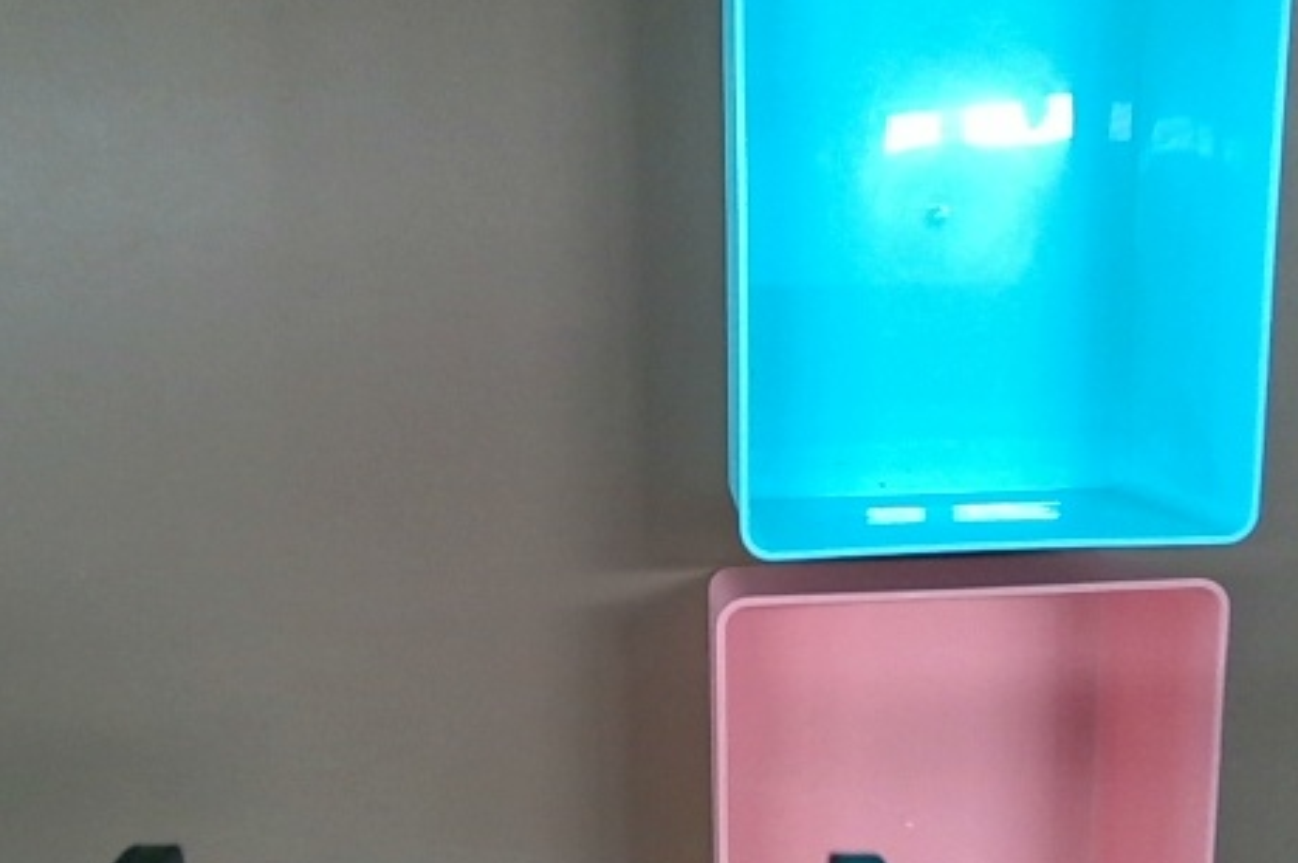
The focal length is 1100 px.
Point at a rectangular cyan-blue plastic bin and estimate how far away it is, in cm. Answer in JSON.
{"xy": [1011, 12], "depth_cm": 55.9}
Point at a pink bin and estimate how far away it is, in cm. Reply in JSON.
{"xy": [1011, 743], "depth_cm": 61.5}
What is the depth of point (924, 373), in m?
0.587
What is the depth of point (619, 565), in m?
0.597
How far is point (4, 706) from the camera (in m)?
0.603
